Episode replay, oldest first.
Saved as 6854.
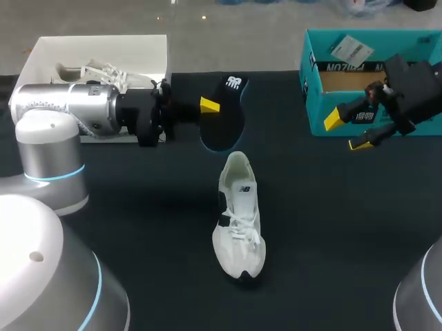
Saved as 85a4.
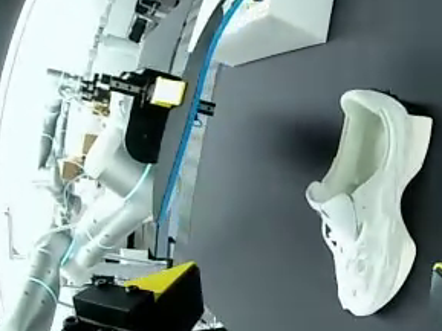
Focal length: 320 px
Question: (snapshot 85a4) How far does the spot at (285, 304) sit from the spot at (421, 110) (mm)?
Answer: 425

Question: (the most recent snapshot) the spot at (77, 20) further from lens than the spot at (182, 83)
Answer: Yes

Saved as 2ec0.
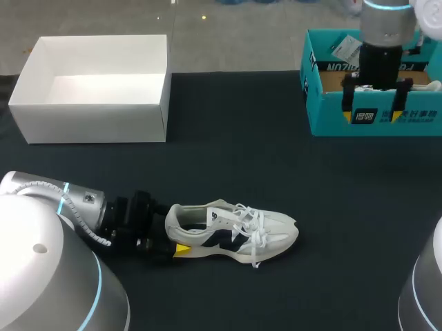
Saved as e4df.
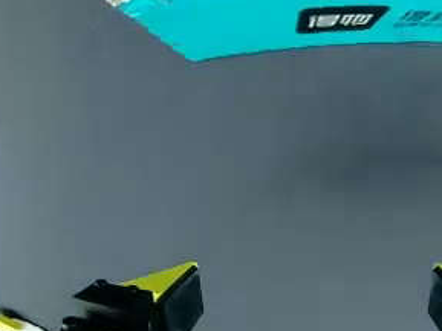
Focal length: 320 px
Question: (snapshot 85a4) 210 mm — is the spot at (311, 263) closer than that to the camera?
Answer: No

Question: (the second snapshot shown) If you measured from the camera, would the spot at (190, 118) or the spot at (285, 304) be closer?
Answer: spot at (190, 118)

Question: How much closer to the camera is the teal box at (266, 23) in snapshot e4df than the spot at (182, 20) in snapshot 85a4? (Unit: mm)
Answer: 1367

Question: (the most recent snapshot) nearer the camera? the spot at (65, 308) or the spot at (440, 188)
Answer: spot at (440, 188)

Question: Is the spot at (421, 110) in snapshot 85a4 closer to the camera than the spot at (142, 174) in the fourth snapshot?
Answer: No

